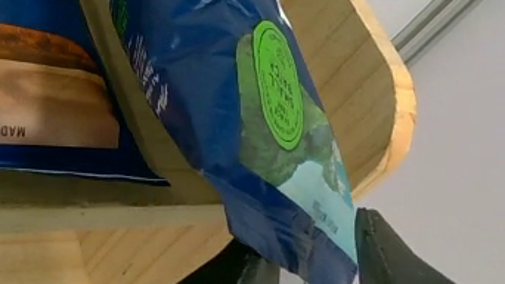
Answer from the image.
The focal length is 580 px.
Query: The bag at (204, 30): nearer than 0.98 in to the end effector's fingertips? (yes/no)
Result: No
